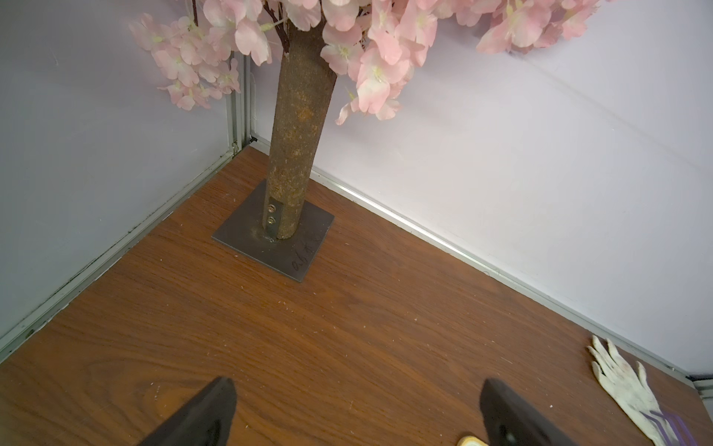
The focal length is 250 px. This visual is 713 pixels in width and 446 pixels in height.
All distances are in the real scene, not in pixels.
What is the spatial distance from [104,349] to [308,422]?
0.23 meters

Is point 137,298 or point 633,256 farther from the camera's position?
point 633,256

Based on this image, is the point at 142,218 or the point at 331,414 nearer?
the point at 331,414

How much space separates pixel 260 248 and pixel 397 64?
11.72 inches

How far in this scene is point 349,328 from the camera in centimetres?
35.8

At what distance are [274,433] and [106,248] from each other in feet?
1.09

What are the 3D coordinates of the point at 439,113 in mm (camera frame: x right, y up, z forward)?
(129, 185, 392)

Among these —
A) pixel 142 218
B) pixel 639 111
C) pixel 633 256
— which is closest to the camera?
pixel 639 111

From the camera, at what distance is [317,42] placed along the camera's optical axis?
0.20 m

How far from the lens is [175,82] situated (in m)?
0.33

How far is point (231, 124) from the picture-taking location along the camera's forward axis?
476 mm

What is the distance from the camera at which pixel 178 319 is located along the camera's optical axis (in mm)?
295

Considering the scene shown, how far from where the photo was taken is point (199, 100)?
34.0 centimetres

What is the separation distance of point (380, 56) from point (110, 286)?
1.207 feet

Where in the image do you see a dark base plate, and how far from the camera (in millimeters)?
(277,243), 390 millimeters

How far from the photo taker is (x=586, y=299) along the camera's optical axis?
538mm

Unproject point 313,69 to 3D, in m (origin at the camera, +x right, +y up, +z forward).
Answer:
(-0.037, 0.135, 0.211)

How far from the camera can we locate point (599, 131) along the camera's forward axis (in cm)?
34.4
